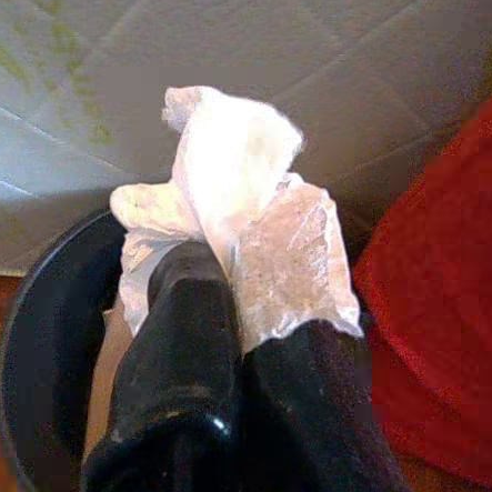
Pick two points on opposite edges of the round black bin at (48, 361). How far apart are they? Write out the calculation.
Real span ~ 20.7 cm
Opposite edges: (26, 491), (73, 225)
Span in the image = sqrt((73 - 26)**2 + (491 - 225)**2) = 270 px
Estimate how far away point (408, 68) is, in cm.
26.1
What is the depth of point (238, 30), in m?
0.245
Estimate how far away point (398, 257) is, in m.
0.295
